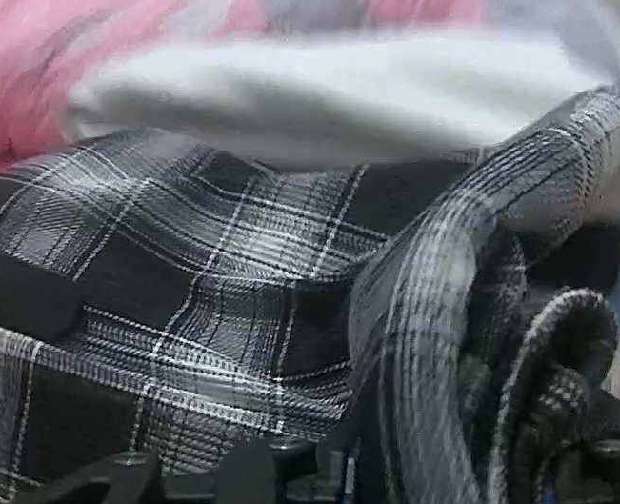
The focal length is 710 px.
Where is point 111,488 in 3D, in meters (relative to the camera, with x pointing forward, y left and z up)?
(0.083, 0.025, -0.029)

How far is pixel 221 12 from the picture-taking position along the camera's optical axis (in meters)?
0.876

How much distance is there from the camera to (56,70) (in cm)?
88.5

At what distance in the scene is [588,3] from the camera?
0.932m

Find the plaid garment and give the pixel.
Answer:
(167, 303)

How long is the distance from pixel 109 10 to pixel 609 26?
0.688 metres

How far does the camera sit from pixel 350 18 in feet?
2.842

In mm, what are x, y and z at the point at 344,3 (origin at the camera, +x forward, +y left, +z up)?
(866, -36, 314)

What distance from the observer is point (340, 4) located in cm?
86.6

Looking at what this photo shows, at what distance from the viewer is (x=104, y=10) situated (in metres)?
0.926

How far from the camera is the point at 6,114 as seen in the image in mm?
892

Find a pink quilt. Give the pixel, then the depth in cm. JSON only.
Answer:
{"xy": [52, 36], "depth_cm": 89.6}

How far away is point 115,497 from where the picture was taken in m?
0.081
